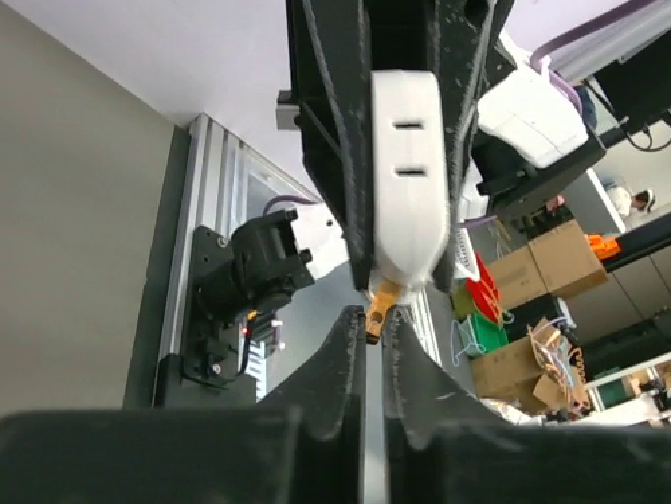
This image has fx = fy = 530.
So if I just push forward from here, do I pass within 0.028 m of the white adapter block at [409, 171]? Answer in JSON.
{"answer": false}

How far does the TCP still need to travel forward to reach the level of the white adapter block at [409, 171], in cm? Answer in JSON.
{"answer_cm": 1.2}

